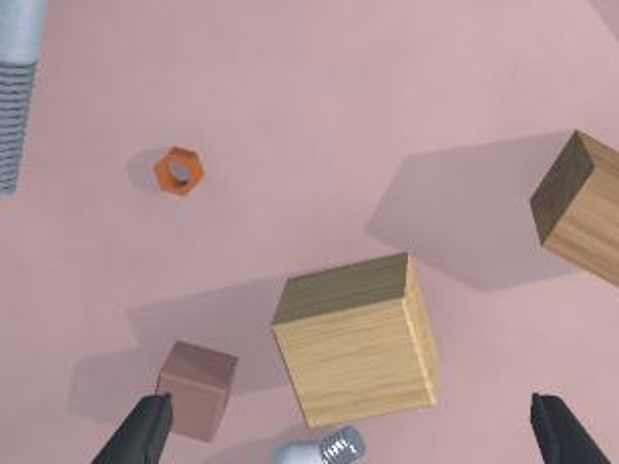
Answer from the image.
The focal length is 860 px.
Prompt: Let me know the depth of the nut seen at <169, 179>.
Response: 27.5cm

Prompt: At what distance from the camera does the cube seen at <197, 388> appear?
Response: 28.2cm

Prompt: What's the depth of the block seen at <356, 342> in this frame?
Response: 25.4cm

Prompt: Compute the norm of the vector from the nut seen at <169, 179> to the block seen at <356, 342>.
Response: 7.8cm

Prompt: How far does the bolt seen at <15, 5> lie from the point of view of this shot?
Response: 23.6cm

